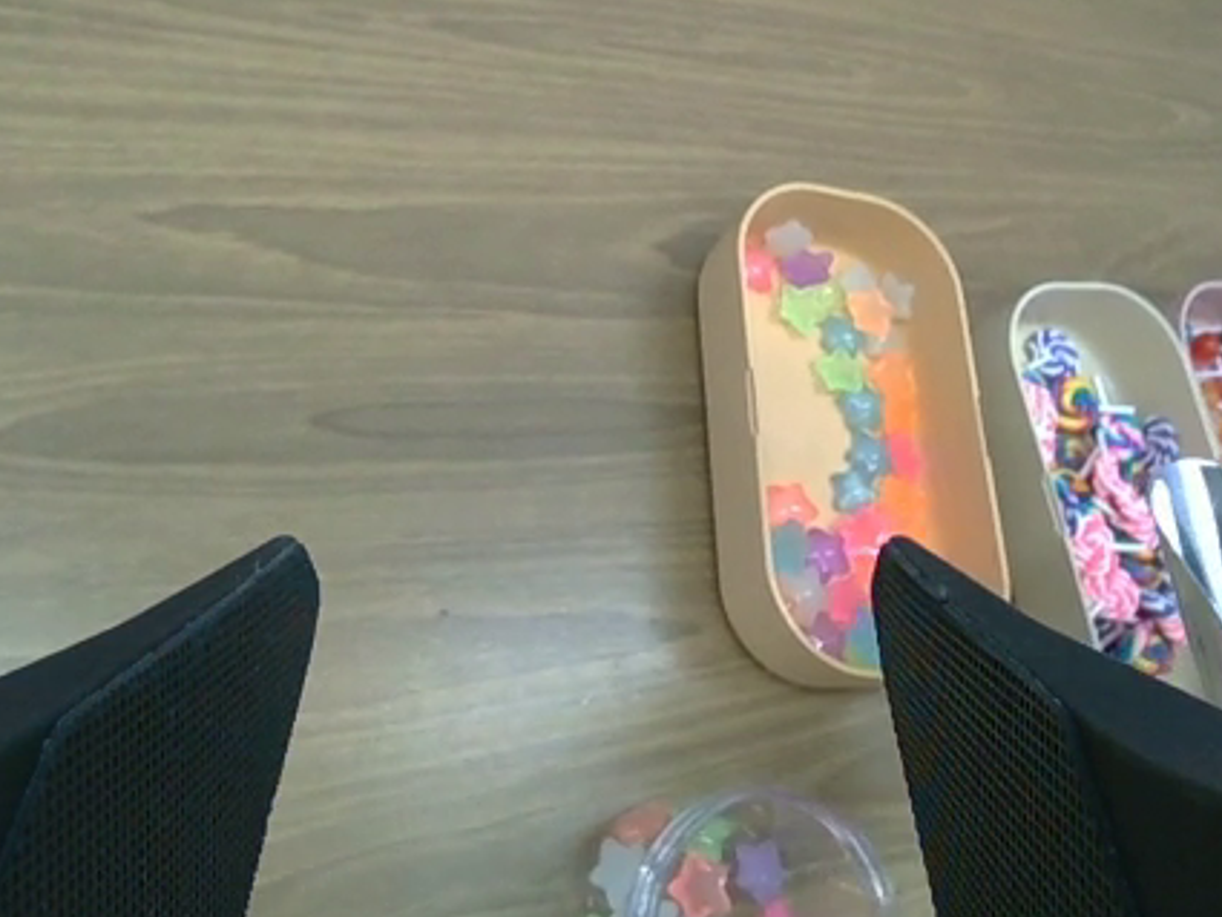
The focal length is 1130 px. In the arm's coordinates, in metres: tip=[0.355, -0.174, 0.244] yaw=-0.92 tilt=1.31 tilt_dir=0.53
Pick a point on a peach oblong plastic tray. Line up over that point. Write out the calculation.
Peach oblong plastic tray: pixel (751, 380)
Where the gripper would land: (311, 760)
Offset right in the image ≈ 0.130 m
Offset up in the image ≈ 0.130 m
Image right, in the arm's axes = (cos(yaw), sin(yaw)) = (cos(-0.92), sin(-0.92)) = (0.606, -0.796)
Image up, in the arm's axes = (-sin(yaw), cos(yaw)) = (0.796, 0.606)
Move = offset right · image right + offset up · image up = 0.130 · (0.606, -0.796) + 0.130 · (0.796, 0.606) = (0.182, -0.025) m
Goal = tip + move = (0.355, -0.174) + (0.182, -0.025) = (0.537, -0.199) m
Distance to move = √(0.182² + (-0.025)²) = 0.184 m
Lined up before moving (within 0.02 m)? 0.184 ≥ 0.02, so no
